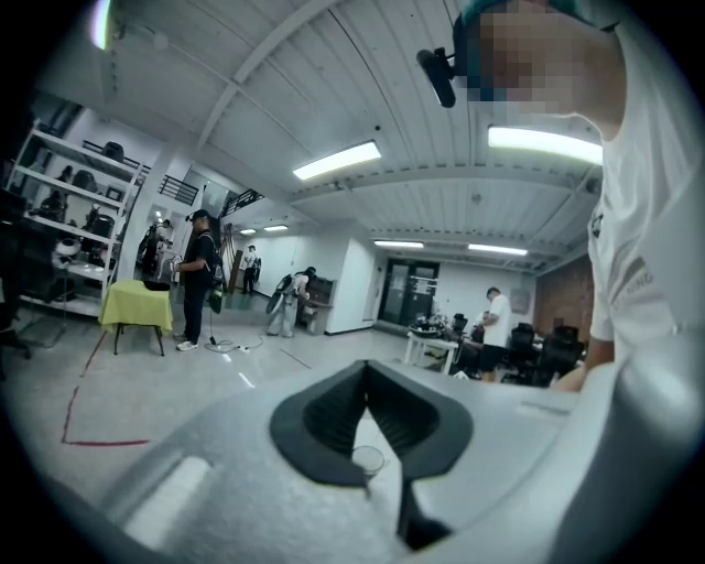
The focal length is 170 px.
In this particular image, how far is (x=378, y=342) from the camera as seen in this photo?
4.097 metres

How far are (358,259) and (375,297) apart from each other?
4.713 ft

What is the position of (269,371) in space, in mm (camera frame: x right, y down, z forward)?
(-1022, 1067, 1666)

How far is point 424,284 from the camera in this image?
4758 millimetres

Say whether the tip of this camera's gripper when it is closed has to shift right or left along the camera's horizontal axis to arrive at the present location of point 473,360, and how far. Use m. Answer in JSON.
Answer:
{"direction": "right", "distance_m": 1.691}

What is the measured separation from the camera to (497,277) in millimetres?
3921

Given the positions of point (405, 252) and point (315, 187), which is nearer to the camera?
point (315, 187)

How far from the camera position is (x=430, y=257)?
4.698 metres

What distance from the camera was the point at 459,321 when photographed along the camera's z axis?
391.5 cm

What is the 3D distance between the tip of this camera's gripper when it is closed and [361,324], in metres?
4.736

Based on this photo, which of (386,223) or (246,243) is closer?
(386,223)

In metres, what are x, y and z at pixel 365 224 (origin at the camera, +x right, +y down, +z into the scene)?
(0.214, -1.467, 4.178)

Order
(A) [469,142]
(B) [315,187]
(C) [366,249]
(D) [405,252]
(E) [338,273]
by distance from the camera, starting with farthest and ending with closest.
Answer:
(D) [405,252]
(C) [366,249]
(E) [338,273]
(B) [315,187]
(A) [469,142]

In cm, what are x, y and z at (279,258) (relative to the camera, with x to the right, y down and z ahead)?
(-250.9, -72.0, 505.4)

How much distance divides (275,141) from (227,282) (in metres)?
4.248

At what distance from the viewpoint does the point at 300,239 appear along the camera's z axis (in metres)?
4.749

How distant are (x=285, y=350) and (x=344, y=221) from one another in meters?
3.227

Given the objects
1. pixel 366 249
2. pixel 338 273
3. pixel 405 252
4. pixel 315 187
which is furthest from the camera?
pixel 405 252

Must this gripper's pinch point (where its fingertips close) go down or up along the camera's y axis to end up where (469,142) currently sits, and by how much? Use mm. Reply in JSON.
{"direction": "up", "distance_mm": 1573}

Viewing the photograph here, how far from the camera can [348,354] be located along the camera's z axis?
2866 millimetres

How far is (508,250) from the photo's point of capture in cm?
258.7

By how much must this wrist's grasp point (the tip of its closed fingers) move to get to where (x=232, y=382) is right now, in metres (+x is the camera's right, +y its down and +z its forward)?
(-1.214, 0.944, 1.134)

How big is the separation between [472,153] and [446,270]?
3.645m

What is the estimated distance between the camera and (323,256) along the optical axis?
4.211 meters

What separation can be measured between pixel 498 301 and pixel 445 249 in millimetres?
2681

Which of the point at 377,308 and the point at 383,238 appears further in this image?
the point at 377,308

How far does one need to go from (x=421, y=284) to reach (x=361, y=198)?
3.070 metres
